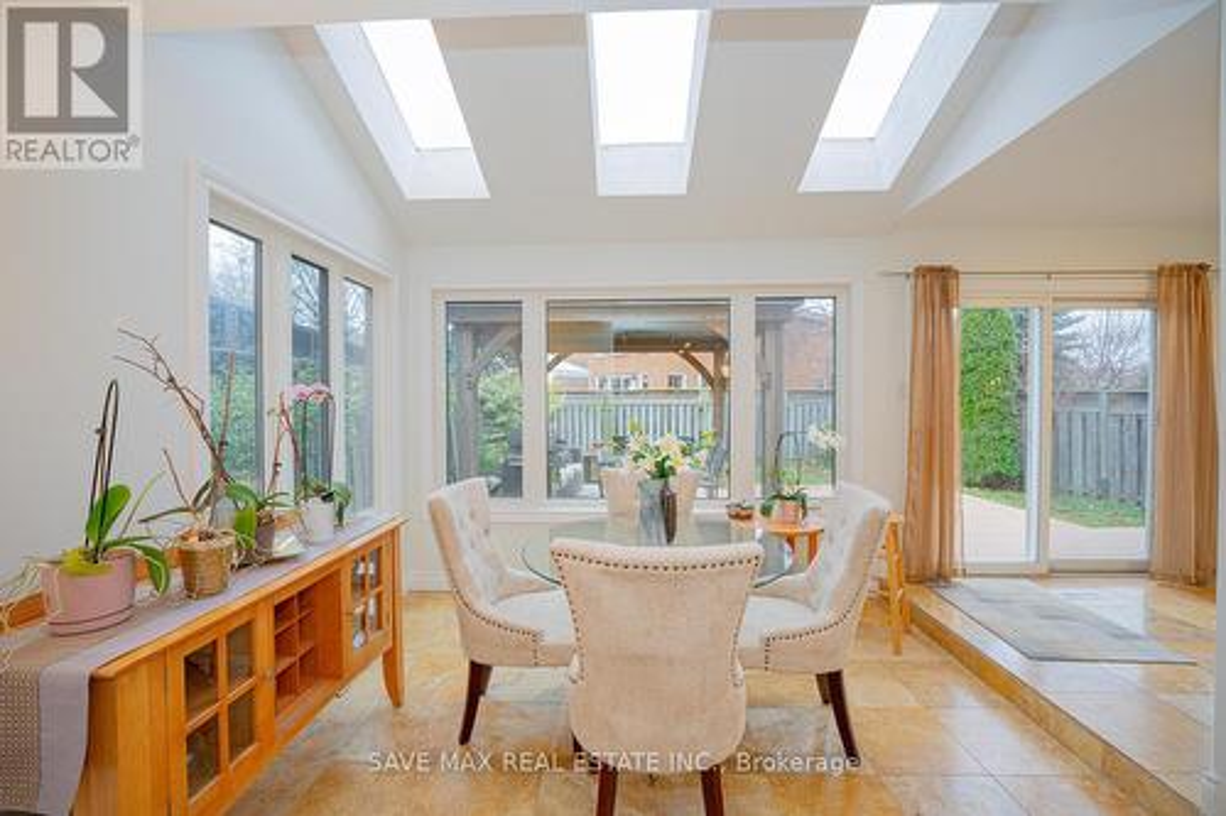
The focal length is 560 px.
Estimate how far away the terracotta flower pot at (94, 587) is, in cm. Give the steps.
Edge pixels: (42, 586), (136, 586)
True size ≈ 20.9 cm
Apparent size = 136 - 42 = 94 px
Depth = focal length × true size / apparent size = 560 × 20.9 / 94 = 124.5 cm
